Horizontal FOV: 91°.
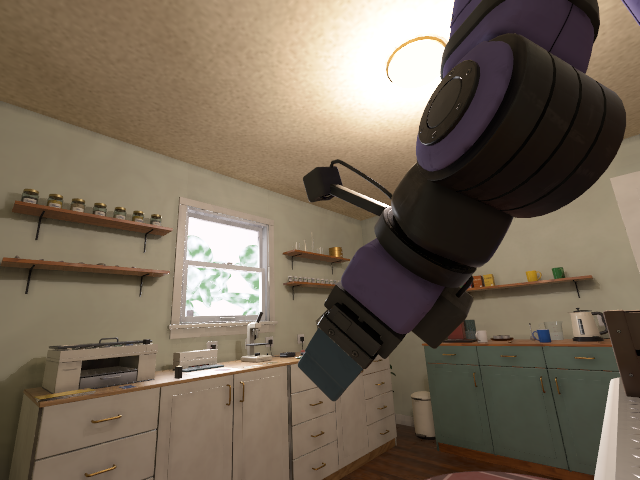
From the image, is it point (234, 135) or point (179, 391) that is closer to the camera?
point (179, 391)

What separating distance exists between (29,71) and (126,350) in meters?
1.505

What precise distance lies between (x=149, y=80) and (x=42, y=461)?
178.8cm

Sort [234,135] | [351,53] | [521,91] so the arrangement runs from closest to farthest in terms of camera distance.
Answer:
[521,91]
[351,53]
[234,135]

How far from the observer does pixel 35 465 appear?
1.194 meters

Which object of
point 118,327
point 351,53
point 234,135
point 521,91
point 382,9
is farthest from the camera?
point 234,135

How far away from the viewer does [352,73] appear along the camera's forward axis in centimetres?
172.6

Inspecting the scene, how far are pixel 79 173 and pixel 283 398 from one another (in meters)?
1.947

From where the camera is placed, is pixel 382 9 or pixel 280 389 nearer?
pixel 382 9

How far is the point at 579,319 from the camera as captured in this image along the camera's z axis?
2335mm

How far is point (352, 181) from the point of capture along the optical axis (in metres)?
3.049

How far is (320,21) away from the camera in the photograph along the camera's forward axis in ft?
4.657

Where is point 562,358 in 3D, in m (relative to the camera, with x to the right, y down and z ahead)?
(1.707, 0.834, 2.216)

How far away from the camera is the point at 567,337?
259.3 cm

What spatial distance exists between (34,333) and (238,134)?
1.655 m

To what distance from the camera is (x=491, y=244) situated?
183 millimetres

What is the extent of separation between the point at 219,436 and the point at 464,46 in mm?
2032

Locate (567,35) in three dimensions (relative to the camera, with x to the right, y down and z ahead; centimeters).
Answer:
(12.5, -10.4, 15.9)

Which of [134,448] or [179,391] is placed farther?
[179,391]

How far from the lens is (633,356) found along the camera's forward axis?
22.15 inches

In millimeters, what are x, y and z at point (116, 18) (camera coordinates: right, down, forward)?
(-878, -956, 1357)

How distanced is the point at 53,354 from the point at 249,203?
178.2cm

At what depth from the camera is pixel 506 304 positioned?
2.929m
